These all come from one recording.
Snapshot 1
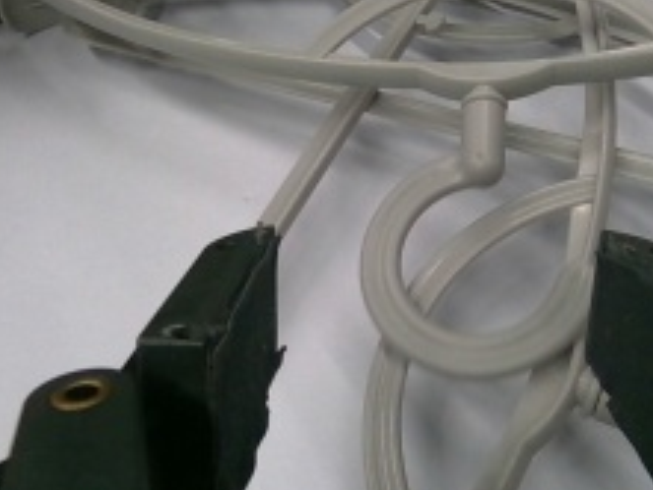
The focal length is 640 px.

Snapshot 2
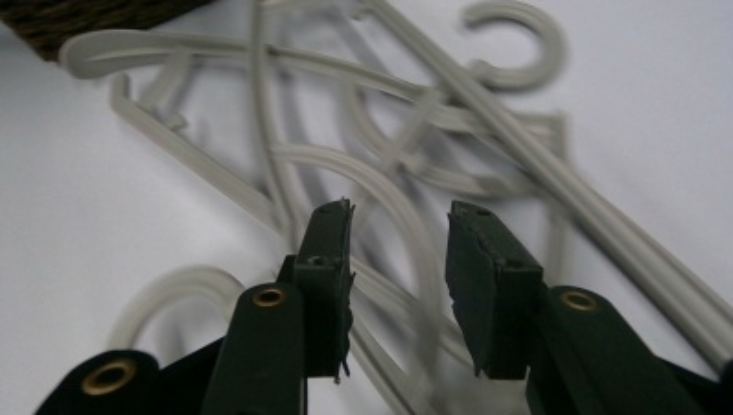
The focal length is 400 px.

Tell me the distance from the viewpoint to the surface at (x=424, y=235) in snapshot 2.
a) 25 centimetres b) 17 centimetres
b
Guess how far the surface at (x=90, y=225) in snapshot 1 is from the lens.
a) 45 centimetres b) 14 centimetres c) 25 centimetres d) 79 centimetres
c
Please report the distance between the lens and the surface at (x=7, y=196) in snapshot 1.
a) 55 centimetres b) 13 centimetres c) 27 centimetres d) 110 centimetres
c
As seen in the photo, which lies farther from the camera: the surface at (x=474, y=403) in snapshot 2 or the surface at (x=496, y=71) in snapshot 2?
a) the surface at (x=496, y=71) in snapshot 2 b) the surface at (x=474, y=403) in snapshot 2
a
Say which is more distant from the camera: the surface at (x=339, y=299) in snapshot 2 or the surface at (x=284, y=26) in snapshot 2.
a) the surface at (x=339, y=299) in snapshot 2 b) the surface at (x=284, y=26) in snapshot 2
b
